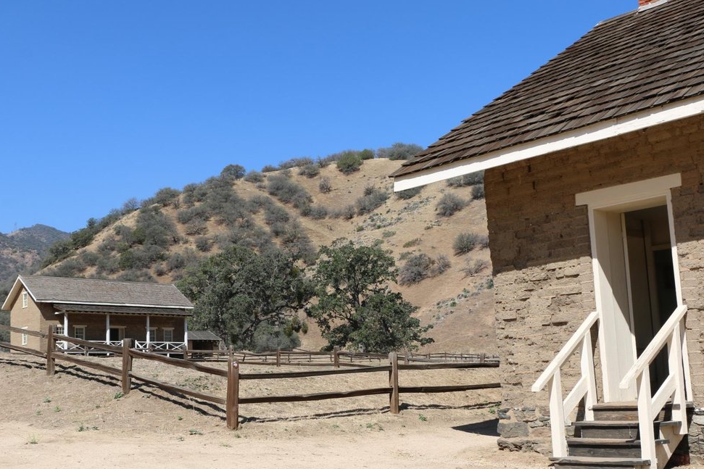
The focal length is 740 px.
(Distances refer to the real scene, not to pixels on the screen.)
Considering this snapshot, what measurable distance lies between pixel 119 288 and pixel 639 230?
102 feet

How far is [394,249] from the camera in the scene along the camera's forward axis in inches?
2547

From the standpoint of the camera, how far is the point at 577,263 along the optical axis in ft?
31.8

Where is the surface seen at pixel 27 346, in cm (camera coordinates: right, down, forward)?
(-1560, 536, 3514)

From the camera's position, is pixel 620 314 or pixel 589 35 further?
pixel 589 35

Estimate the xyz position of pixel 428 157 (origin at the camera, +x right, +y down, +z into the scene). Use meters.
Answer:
(1.16, -1.17, 11.28)

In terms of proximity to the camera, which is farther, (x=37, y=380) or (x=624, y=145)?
(x=37, y=380)

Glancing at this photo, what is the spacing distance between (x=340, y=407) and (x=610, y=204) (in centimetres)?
766

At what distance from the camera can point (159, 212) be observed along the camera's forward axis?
246 feet

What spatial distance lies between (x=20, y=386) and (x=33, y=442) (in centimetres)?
562

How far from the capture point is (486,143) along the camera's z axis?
1035 cm

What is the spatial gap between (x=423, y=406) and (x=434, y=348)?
29.7 meters

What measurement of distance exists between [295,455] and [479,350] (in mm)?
33854

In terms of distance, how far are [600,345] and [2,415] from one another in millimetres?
10918

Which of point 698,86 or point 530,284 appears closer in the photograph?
point 698,86

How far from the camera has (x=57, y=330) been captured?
111 feet

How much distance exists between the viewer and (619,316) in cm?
974

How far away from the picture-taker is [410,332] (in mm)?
39352

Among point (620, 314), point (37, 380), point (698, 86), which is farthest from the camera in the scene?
point (37, 380)

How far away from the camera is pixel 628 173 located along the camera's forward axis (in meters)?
9.38

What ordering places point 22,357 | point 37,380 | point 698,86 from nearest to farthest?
point 698,86 < point 37,380 < point 22,357

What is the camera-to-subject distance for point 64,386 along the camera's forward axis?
15.7m

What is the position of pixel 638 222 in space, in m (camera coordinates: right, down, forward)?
(4.16, -0.17, 10.79)
